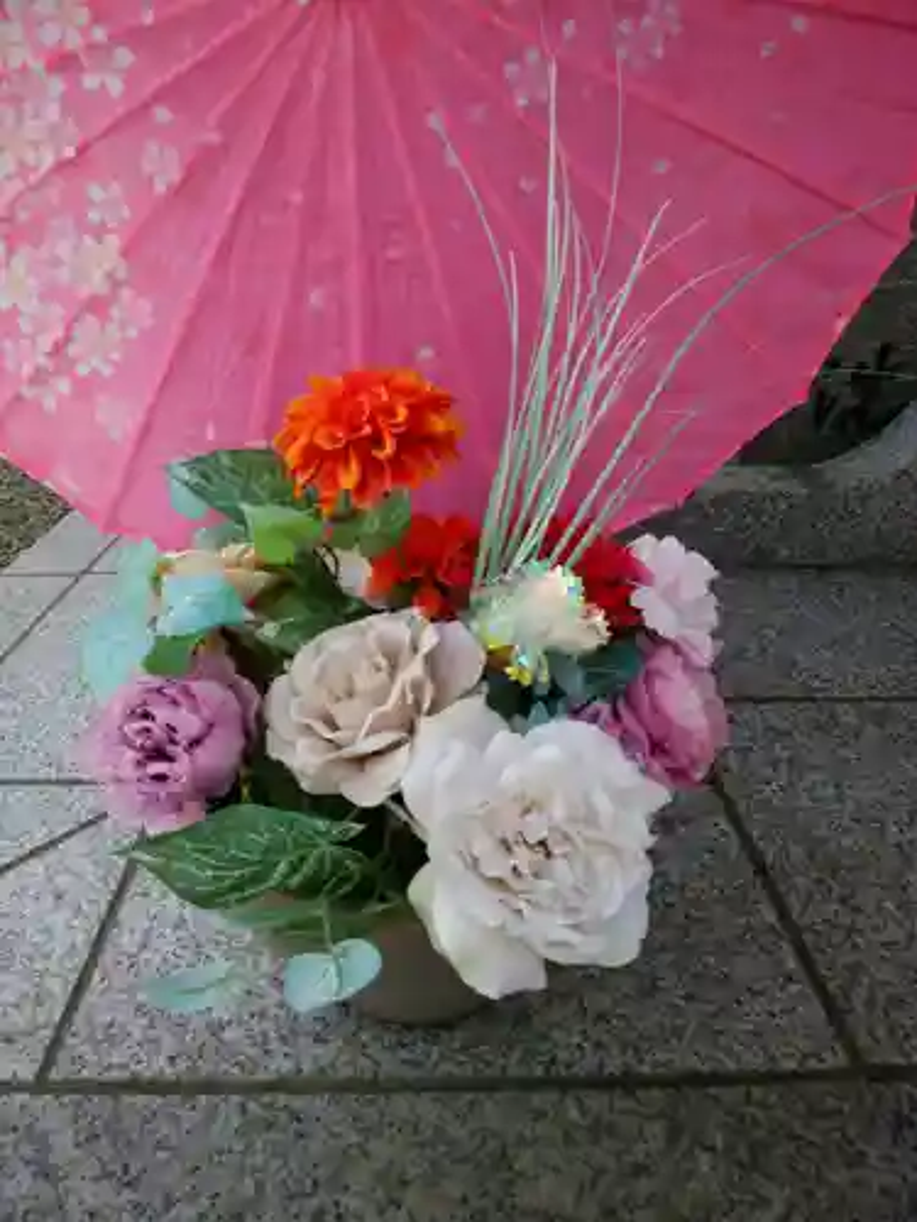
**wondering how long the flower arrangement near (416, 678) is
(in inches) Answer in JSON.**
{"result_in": 15.6}

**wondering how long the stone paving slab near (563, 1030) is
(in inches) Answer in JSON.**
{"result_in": 14.3}

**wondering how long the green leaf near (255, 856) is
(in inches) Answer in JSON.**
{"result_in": 3.8}

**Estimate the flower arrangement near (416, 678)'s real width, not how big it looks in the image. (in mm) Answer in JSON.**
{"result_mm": 256}

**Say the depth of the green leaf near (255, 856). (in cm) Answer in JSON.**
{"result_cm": 80.3}

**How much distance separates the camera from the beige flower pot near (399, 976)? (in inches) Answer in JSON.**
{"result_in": 35.3}

